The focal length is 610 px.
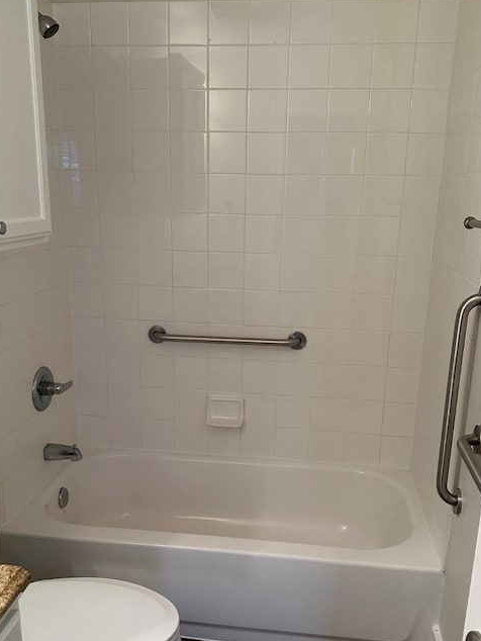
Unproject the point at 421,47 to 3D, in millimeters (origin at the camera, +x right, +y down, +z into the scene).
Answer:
(622, -935, 2150)

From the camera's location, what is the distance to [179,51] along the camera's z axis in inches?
88.8

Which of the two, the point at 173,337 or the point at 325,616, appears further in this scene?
the point at 173,337

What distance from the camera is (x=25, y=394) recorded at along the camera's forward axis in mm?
2115

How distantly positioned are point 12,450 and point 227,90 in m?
1.48

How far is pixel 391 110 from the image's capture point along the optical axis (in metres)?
2.21

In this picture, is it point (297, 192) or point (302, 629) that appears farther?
point (297, 192)

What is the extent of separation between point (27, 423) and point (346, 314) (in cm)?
125

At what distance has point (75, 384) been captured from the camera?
2.58 meters

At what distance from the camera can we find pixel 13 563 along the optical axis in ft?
6.54

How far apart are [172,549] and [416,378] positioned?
1147 mm

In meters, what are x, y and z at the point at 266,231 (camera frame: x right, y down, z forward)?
(0.10, -0.34, 2.35)

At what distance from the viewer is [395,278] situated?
2.33 m

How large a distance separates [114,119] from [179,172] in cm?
31

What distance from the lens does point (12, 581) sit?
964 millimetres

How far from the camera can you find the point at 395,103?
2199mm

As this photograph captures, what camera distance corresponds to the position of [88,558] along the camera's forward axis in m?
1.97

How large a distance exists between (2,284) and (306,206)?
1116 mm

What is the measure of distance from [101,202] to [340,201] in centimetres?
92

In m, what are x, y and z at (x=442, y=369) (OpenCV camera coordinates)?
(0.67, 0.16, 2.01)
